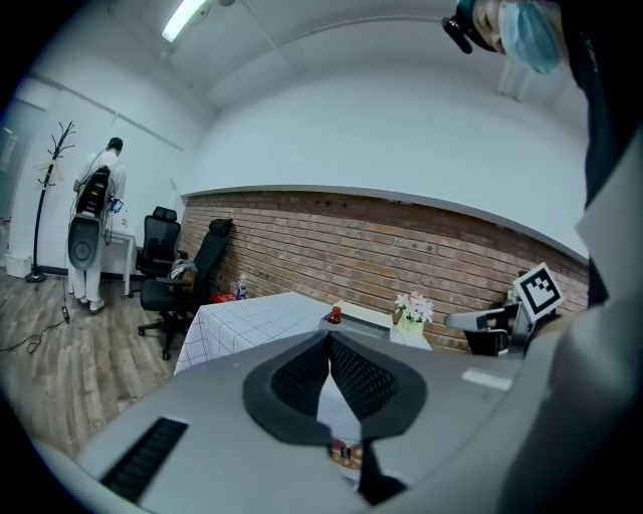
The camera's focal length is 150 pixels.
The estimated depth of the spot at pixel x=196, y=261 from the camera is 118 cm.
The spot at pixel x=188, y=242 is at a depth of 164 cm.
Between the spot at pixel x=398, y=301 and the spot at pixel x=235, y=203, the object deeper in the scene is the spot at pixel x=235, y=203.
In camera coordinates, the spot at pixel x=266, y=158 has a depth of 107 cm.
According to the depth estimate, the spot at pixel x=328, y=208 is 97 cm from the camera.
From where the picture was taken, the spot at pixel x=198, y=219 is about 161 cm away.
